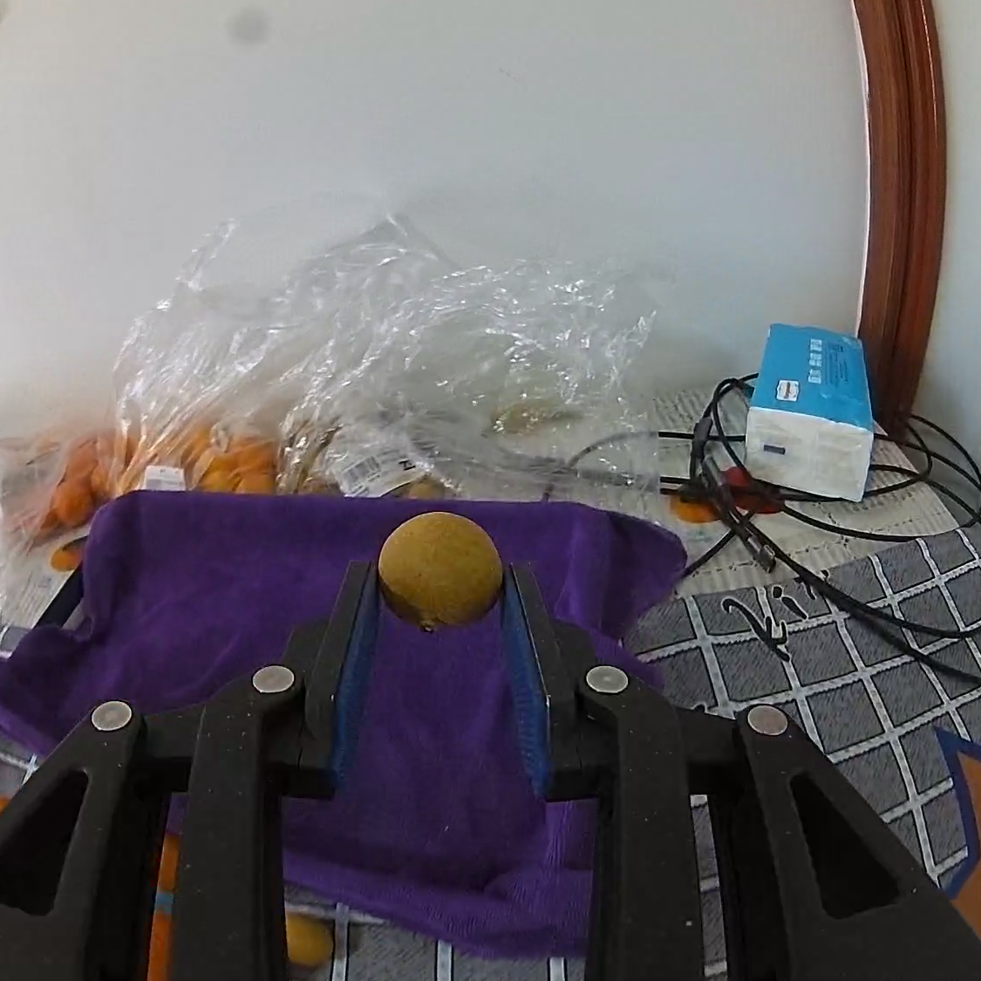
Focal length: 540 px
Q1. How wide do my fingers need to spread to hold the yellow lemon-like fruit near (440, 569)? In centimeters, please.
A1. 2.7 cm.

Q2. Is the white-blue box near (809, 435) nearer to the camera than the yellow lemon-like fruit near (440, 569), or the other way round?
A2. The yellow lemon-like fruit.

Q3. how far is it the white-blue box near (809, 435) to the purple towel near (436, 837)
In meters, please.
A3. 0.300 m.

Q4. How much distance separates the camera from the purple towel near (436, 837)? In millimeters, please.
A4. 178 mm.

